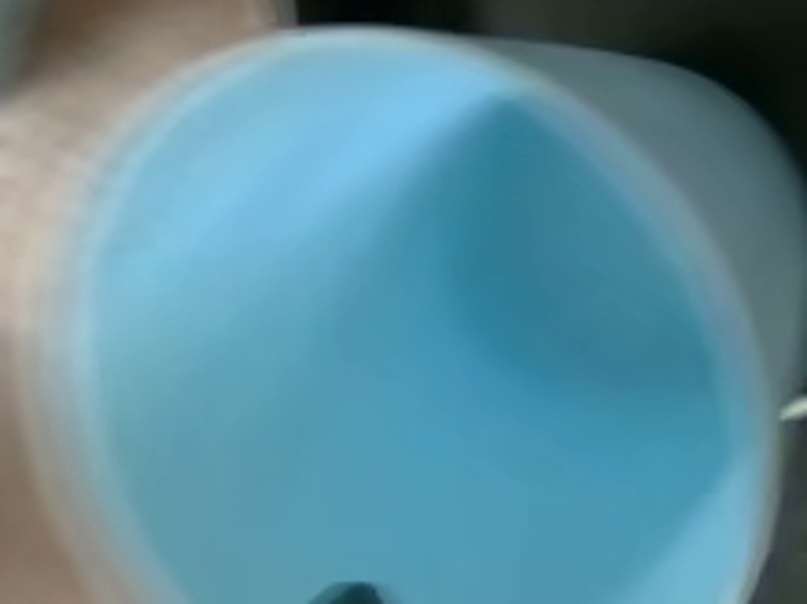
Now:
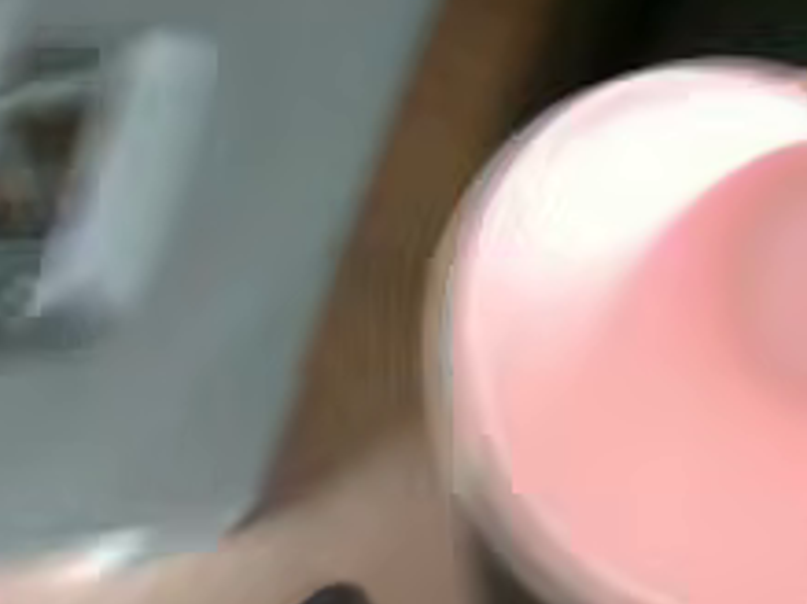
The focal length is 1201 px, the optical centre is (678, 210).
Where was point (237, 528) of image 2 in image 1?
[1, 99]
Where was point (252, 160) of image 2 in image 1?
out of view
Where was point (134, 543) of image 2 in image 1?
out of view
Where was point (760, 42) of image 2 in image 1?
out of view
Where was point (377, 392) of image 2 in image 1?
out of view
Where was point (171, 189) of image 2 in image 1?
out of view
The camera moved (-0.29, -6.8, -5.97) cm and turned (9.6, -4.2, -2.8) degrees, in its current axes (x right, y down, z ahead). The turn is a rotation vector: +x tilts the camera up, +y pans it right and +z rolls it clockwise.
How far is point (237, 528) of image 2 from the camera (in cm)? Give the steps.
Same point in image 1: (1, 99)
Lens distortion: small
Corrected for the turn = (1, 99) rotated by (-9.6, 4.2, 2.8) degrees = (116, 272)
Parallax in y = 272 - 528 = -256 px
Pixels from centre = 272 - 210 = 62 px
Depth = (focal length * move down - pixels from centre * move ahead) / parallax = (1201 * (-6.8) - 62 * (-5.97)) / (-256) = (-8166.8 - (-370.14)) / (-256) = -7796.66 / (-256) = 30.5 cm
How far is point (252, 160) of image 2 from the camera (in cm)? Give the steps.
Same point in image 1: out of view, so can't triangulate
Depth ~ 24.5 cm
